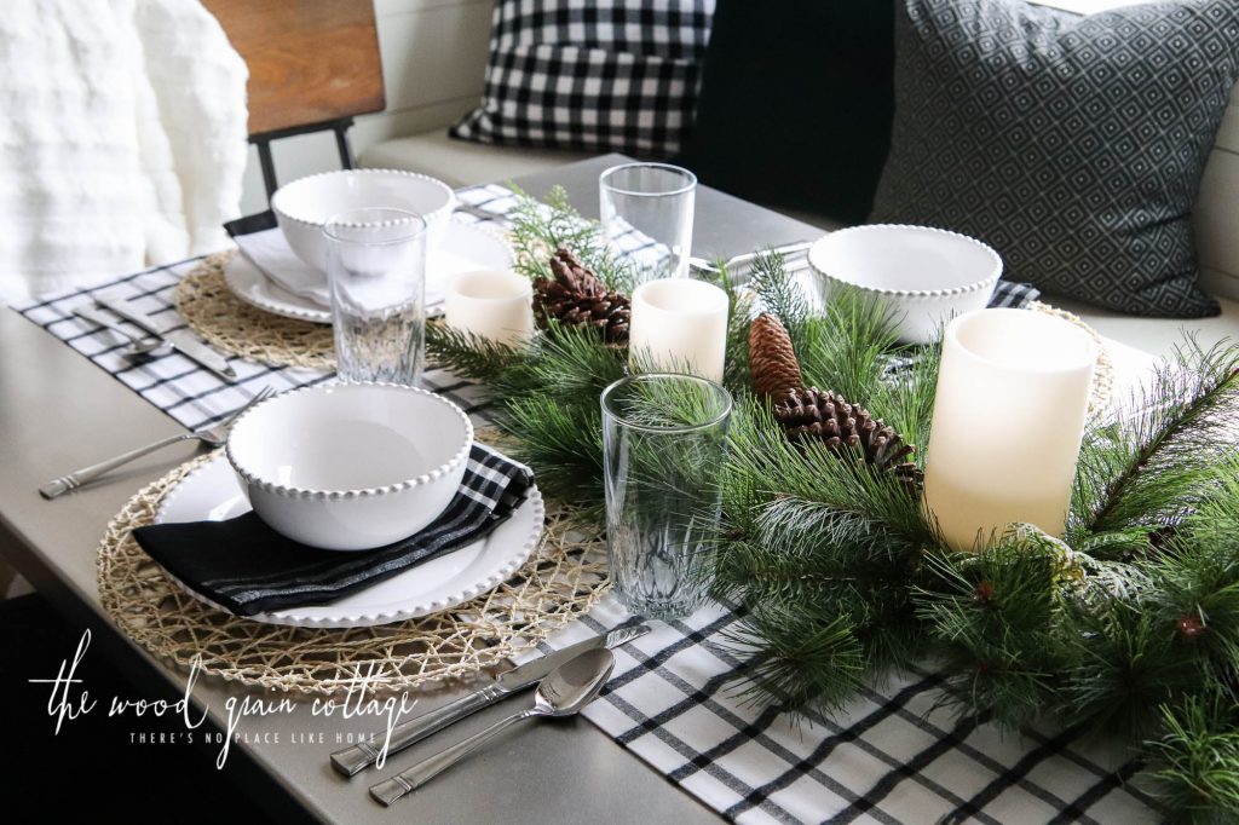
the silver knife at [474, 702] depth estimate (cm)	126
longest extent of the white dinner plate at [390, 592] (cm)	26
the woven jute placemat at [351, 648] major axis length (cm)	33
